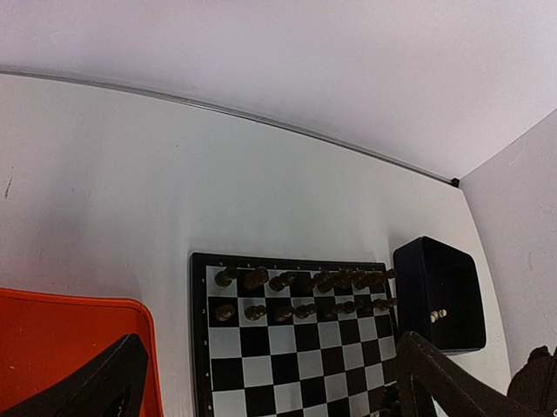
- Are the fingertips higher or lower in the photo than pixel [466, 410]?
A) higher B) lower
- A
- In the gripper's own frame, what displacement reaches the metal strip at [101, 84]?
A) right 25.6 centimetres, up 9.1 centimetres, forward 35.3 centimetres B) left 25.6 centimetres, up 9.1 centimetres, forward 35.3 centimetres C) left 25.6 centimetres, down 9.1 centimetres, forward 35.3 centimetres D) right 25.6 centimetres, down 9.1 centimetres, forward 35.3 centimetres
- B
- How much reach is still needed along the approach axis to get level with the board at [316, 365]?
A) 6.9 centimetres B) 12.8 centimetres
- B
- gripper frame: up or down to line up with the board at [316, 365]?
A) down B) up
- A
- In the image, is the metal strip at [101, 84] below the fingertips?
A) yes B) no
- B
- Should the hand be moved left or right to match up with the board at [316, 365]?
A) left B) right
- B
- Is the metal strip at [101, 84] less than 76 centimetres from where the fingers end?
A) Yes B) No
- A
